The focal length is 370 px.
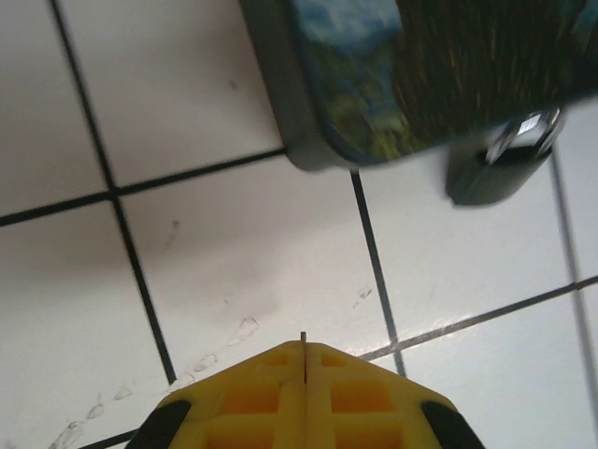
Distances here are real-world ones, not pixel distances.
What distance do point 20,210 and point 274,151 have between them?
0.103 m

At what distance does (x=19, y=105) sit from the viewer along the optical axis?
0.140 meters

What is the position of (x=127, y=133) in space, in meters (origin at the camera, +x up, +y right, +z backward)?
(0.037, -0.068, -0.147)

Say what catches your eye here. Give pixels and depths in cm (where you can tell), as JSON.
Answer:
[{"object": "key", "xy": [304, 335]}, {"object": "padlock", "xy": [491, 172], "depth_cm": 14.4}]

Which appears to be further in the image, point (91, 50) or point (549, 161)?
point (549, 161)

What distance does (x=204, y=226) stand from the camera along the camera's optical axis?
0.155 m

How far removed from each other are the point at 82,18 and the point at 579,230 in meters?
0.243

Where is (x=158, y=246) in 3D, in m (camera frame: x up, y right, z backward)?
(-0.008, -0.057, -0.152)

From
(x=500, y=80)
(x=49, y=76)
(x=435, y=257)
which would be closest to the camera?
(x=500, y=80)

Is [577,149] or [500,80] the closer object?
[500,80]

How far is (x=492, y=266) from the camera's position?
0.177 m

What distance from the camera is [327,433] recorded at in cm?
5.6

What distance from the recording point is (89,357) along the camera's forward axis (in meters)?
0.151

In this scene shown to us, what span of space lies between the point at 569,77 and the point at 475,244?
0.095 meters

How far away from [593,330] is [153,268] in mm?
219

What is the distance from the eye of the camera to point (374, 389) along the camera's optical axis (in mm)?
72

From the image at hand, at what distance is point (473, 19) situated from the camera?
0.088 metres

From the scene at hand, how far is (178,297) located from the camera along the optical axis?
15.5 cm
